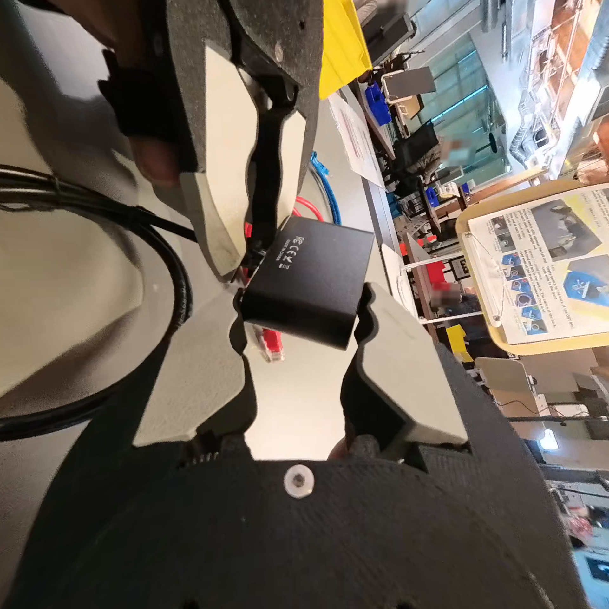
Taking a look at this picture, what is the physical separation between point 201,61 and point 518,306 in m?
0.632

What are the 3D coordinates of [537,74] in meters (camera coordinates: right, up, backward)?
(4.350, 4.291, -4.771)

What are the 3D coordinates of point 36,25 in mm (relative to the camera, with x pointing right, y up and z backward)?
(-153, 159, -145)

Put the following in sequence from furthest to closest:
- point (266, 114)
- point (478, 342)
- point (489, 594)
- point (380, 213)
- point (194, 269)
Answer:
point (478, 342) > point (380, 213) > point (194, 269) > point (266, 114) > point (489, 594)

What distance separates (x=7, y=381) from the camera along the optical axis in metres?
0.102

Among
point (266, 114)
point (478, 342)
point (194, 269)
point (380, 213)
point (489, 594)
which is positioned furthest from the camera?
point (478, 342)

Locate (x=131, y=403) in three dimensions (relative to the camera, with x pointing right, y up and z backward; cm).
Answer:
(-4.7, -2.7, -6.9)

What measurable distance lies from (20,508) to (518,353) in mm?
662

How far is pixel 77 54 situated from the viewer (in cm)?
15.9

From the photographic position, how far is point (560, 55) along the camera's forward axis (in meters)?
4.331

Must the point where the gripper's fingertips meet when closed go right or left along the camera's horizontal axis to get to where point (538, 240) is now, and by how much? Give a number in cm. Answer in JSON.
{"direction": "right", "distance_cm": 47.4}

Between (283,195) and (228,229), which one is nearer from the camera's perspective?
(228,229)

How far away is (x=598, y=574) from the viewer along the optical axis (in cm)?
419.4

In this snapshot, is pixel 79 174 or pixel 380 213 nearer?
pixel 79 174

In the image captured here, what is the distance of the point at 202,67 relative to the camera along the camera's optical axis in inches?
3.52

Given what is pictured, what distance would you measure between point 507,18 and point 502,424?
26.104 feet

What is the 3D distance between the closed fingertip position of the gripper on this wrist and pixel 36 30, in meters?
0.210

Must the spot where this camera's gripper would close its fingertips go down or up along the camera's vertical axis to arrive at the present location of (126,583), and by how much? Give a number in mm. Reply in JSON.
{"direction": "down", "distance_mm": 51}

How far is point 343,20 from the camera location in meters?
0.384

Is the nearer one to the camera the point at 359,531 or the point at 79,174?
the point at 359,531

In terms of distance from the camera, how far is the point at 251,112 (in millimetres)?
111

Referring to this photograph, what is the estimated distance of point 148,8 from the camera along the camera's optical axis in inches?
3.15

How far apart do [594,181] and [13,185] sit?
7279 mm

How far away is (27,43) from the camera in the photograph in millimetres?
140

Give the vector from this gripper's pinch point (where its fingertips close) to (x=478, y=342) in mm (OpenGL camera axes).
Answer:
(1321, -296, -1791)

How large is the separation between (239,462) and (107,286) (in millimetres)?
133

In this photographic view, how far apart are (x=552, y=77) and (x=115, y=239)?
759.8 centimetres
